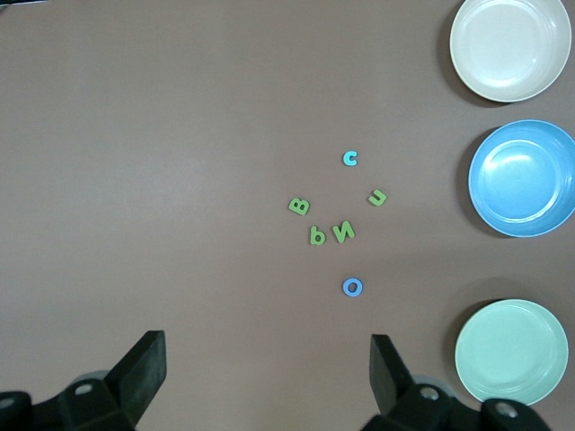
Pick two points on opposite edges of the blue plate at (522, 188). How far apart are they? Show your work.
Physical size ≈ 19.8 cm
Edge pixels: (521, 120), (521, 236)
Size in pixels = 236 − 120 = 116 px
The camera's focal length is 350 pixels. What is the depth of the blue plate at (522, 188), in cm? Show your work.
Depth = focal length × physical size / size in pixels = 350 × 19.8 / 116 = 59.7 cm
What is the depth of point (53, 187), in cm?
60.9
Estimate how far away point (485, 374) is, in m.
0.62
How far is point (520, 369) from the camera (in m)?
0.63
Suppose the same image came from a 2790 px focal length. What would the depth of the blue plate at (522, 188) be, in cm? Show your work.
Depth = focal length × physical size / size in pixels = 2790 × 19.8 / 116 = 476.2 cm
